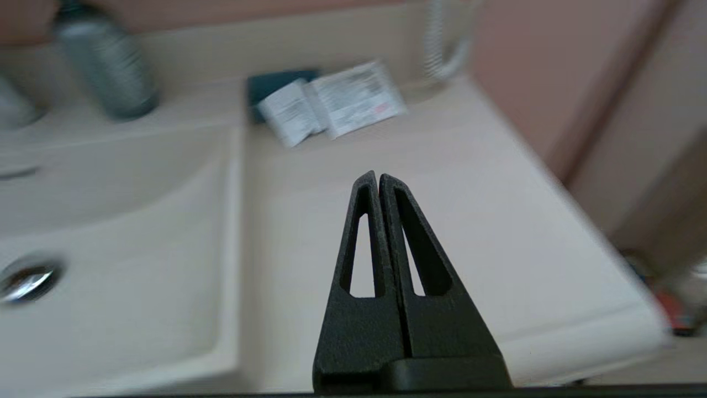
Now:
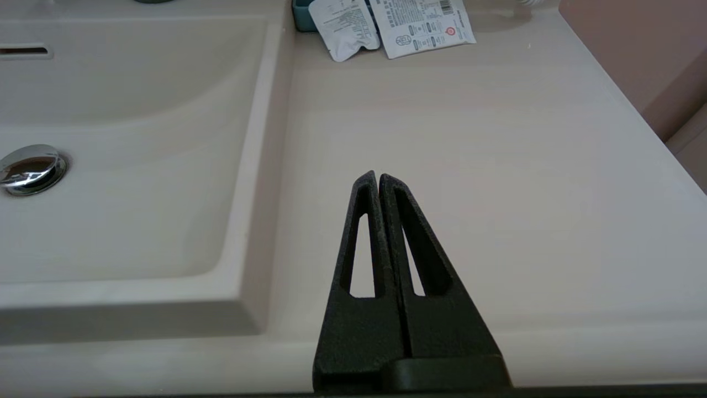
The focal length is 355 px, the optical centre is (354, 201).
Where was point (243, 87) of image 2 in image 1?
[215, 179]
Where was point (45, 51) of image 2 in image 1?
[37, 172]
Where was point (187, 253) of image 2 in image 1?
[185, 332]
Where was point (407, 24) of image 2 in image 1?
[345, 107]
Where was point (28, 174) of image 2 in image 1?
[30, 279]
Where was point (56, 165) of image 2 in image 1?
[53, 269]
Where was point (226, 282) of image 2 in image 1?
[225, 357]
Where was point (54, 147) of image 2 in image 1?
[50, 252]
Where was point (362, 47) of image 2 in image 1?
[310, 132]
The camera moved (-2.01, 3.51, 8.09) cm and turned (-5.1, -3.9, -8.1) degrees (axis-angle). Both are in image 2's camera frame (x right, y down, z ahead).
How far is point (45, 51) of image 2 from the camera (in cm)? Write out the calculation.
Same point in image 1: (37, 172)
Lens distortion: small
Without the rotation = (37, 172) rotated by (5.1, 3.9, 8.1) degrees = (82, 101)
Parallax in y = 101 - 51 = 50 px
Pixels from centre = 101 - 201 = -100 px
Depth = (focal length × move down - pixels from centre × move ahead) / parallax = (355 × 3.51 - (-100) × 8.09) / 50 = (1246.05 - (-809)) / 50 = 2055.05 / 50 = 41.1 cm
